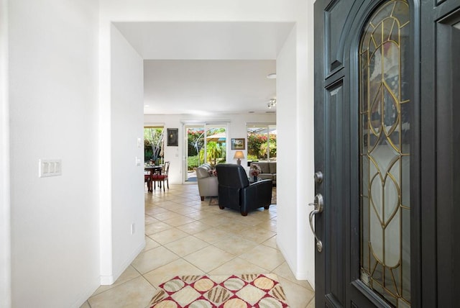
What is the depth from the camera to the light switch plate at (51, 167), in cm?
141.6
